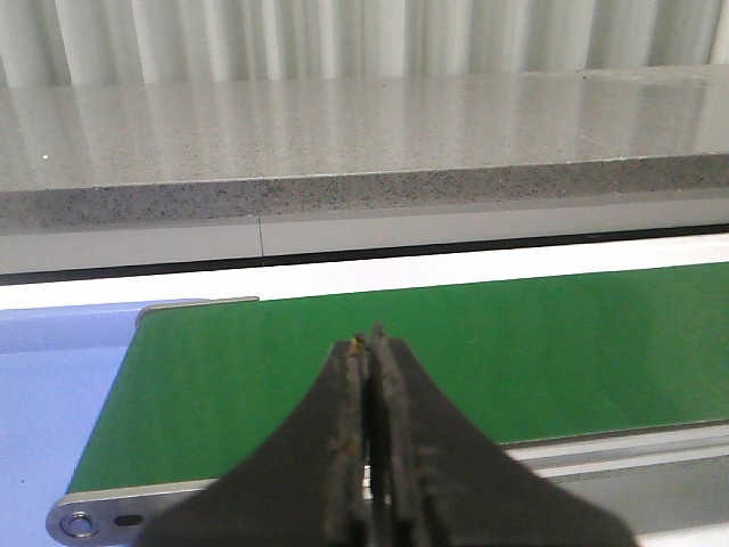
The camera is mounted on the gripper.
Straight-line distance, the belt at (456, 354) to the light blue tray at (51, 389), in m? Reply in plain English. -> It's about 0.28 meters.
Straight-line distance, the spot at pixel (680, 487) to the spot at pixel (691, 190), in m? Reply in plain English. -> It's about 0.41 meters.
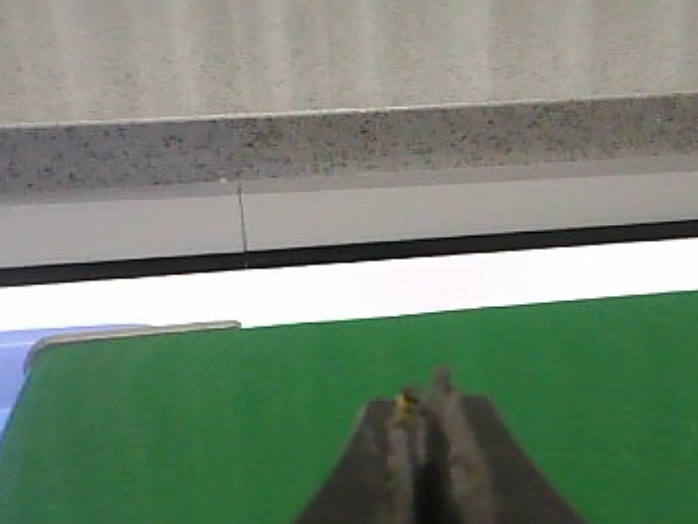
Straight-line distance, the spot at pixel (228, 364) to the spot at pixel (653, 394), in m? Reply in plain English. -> It's about 0.15 meters.
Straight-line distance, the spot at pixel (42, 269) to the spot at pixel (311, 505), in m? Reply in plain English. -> It's about 0.51 meters.
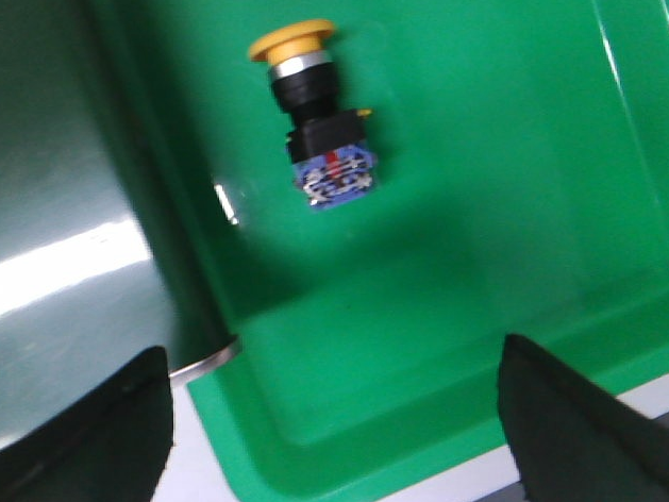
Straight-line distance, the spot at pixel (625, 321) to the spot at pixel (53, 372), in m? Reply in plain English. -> It's about 0.26 meters.
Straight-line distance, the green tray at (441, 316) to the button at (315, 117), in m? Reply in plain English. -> It's about 0.12 meters.
